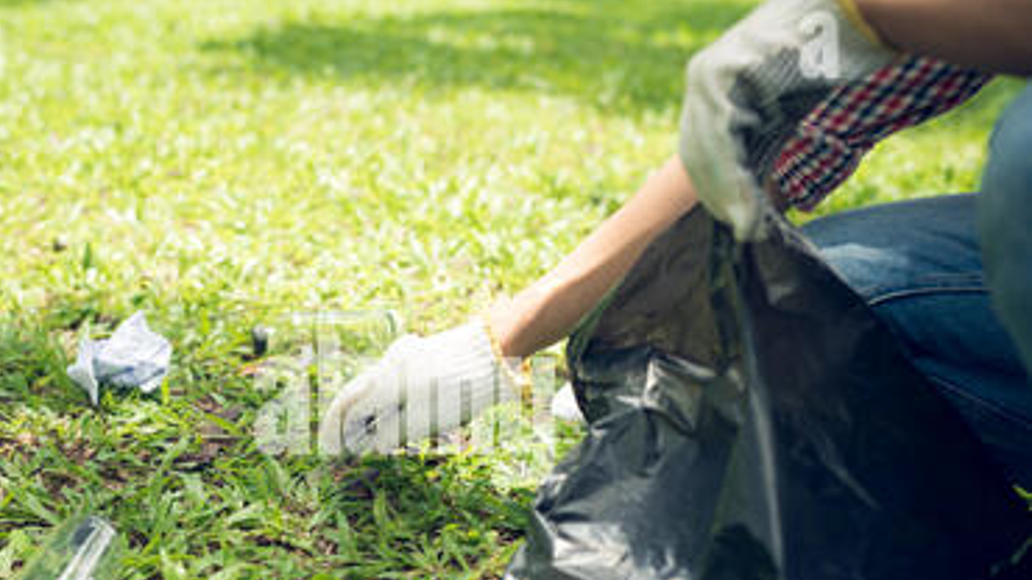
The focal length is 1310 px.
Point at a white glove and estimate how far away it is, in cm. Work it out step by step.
Position in the image: (419, 391)
Opposite edges: (319, 436), (500, 358)
Size in pixels = sqrt((500 - 319)^2 + (436 - 358)^2) = 197 px
Actual size: about 16.8 cm
Distance = focal length * actual size / size in pixels = 1310 * 16.8 / 197 = 111.7 cm
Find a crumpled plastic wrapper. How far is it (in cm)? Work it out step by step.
Position in the image: (121, 361)
Opposite edges: (71, 375), (171, 347)
Size in pixels = sqrt((171 - 71)^2 + (375 - 347)^2) = 104 px
Actual size: about 10.1 cm
Distance = focal length * actual size / size in pixels = 1310 * 10.1 / 104 = 127.2 cm
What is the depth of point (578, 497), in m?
0.942
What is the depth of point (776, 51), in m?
0.855
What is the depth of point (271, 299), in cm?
146.5
